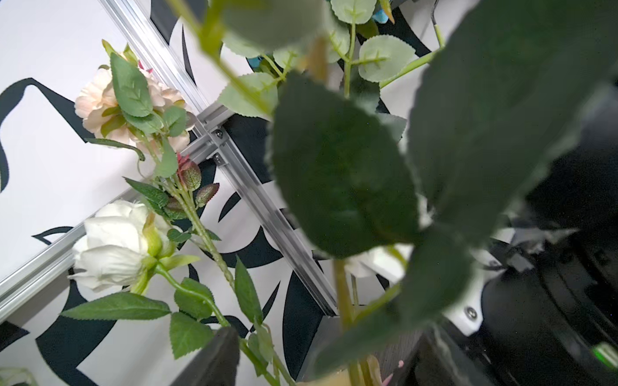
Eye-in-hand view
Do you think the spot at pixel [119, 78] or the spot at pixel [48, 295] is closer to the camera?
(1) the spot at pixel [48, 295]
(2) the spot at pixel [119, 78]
(2) the spot at pixel [119, 78]
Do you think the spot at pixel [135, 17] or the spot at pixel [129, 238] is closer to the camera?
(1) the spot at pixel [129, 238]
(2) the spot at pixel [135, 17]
(1) the spot at pixel [129, 238]
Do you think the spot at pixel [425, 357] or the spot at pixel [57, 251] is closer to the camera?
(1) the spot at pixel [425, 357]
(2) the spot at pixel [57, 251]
(1) the spot at pixel [425, 357]
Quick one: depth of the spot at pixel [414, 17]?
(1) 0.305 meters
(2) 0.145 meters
(1) 0.305 meters
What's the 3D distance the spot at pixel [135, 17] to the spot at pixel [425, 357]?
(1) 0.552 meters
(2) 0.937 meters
(1) 0.552 meters
